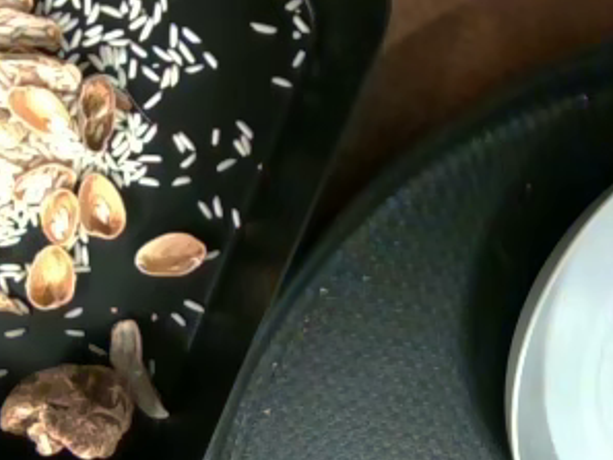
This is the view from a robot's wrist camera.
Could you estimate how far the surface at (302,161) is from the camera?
198 mm
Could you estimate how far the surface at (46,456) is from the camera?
207 mm
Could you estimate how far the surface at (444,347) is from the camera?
237 mm
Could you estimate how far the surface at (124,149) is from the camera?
203 mm
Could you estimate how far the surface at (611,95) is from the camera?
234 mm
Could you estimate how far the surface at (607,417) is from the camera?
254 mm
